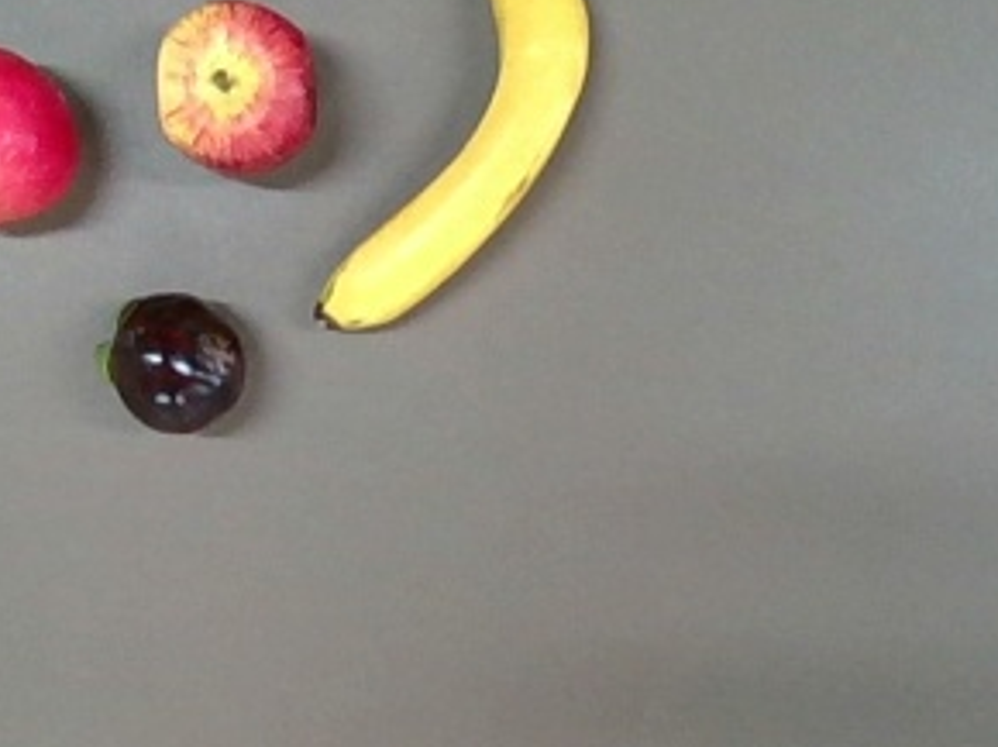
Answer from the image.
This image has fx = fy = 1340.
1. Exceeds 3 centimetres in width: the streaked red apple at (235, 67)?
yes
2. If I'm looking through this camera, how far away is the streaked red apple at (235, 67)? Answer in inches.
21.1
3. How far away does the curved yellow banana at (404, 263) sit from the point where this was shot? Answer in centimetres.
57.0
